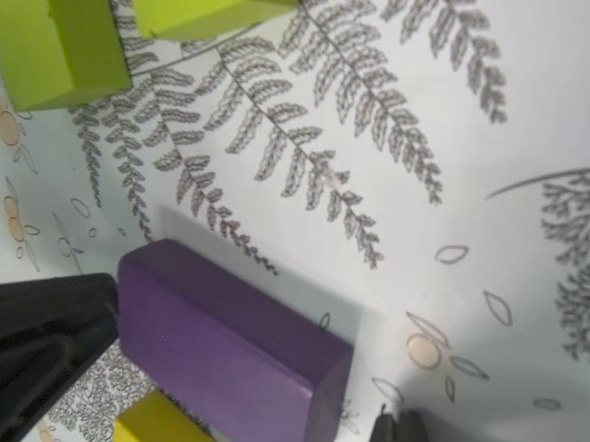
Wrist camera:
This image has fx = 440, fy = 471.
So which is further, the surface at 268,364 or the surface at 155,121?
surface at 155,121
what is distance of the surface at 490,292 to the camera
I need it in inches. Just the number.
2.9
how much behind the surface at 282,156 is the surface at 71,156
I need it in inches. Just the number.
2.1
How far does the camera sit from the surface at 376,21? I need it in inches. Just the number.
2.9
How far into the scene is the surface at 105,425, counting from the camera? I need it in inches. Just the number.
7.4
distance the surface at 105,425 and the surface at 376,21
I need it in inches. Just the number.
6.8
